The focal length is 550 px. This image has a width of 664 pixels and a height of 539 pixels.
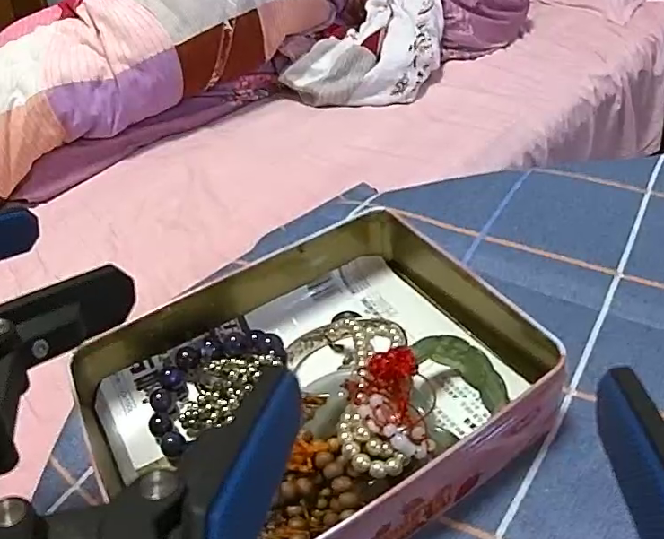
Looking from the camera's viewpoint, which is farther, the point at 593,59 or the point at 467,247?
the point at 593,59

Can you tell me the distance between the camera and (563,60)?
3.141ft

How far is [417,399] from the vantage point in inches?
10.35

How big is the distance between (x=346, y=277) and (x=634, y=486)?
0.25 m

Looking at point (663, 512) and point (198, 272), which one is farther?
point (198, 272)

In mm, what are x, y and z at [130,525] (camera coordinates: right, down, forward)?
(-31, 38, 72)

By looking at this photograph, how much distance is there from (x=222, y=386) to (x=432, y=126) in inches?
25.20

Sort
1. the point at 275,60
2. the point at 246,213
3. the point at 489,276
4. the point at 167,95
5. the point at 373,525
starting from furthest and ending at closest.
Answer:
the point at 275,60 → the point at 167,95 → the point at 246,213 → the point at 489,276 → the point at 373,525

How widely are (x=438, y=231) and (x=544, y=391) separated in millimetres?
164

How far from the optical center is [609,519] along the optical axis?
19.7 cm

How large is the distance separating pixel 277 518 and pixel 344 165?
59.3cm

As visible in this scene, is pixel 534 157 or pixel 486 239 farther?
pixel 534 157

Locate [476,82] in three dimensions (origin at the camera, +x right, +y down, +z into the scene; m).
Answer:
(0.249, -0.332, 0.915)

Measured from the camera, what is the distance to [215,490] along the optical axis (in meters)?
0.08

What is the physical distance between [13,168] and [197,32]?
37.3cm

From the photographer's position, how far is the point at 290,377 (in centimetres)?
11.5

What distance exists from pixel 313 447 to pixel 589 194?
0.870 ft

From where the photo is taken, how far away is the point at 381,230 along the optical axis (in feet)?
1.05

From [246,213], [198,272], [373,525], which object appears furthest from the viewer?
[246,213]

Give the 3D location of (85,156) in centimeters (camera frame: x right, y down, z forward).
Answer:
(-41.9, -17.8, 84.5)

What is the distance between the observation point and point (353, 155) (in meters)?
0.76

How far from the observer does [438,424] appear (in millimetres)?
250

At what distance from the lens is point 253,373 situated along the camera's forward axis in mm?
268
